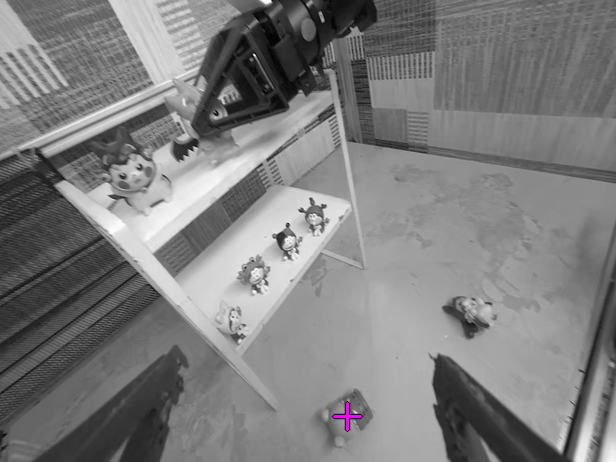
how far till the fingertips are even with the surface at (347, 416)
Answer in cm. 13.5 cm
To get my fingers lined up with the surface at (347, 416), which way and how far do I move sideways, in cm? Right 5.7 cm
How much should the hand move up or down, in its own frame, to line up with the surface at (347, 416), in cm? Down 27.6 cm
